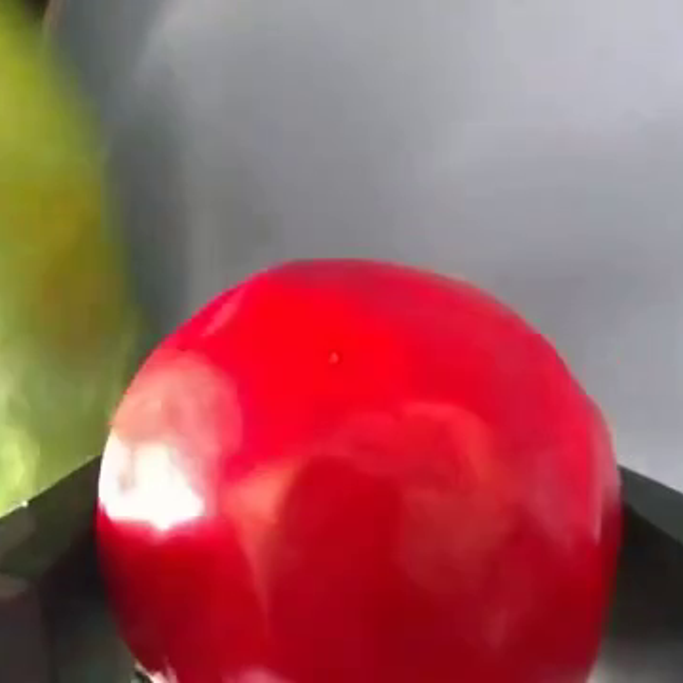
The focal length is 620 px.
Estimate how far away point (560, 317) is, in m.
0.116
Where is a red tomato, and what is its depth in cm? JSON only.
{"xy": [357, 477], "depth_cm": 5.9}
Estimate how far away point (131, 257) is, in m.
0.135
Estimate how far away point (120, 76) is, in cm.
11.5
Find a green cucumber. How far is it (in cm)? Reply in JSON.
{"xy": [0, 249], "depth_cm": 10.5}
